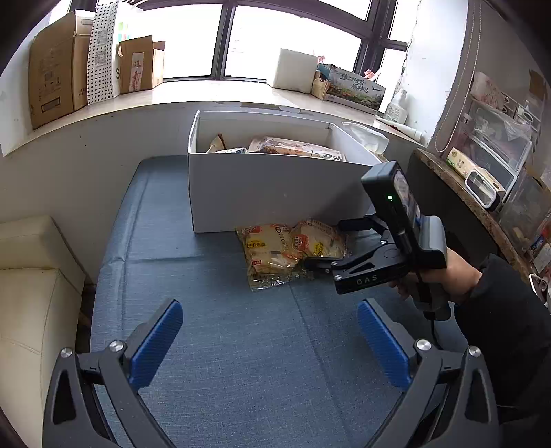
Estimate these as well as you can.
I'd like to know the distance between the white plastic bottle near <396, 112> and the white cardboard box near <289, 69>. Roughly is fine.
About 18 in apart.
